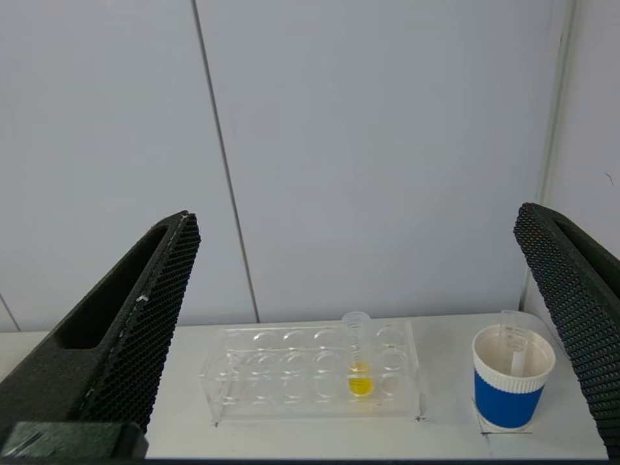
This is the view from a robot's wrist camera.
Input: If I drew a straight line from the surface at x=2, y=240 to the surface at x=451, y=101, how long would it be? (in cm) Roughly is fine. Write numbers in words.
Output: sixty-four centimetres
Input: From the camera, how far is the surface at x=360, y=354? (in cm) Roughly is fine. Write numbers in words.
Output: forty-seven centimetres
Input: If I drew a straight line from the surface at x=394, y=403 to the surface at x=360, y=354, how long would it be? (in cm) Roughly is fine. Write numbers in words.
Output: seven centimetres
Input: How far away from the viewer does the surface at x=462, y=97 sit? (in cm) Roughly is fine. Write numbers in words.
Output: forty-eight centimetres
